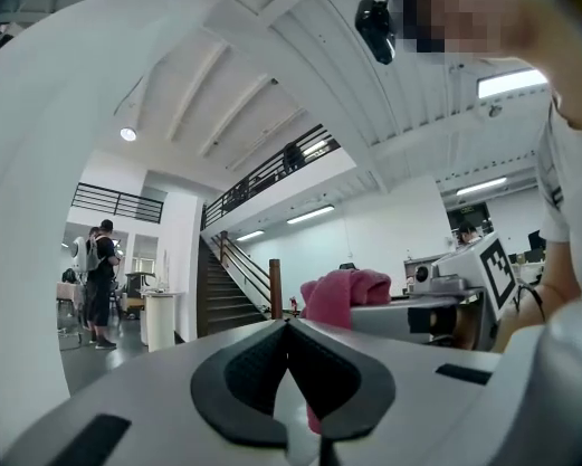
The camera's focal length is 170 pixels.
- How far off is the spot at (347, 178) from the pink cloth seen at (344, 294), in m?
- Approximately 2.748 m.
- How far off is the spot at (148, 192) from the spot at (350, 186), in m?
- Approximately 5.849 m.
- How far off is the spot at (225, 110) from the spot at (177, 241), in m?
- Approximately 3.893 m.
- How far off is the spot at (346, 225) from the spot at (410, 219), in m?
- Approximately 1.270 m.
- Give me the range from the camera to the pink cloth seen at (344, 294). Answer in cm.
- Approximately 10.9 cm.
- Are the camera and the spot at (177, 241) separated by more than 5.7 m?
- No.
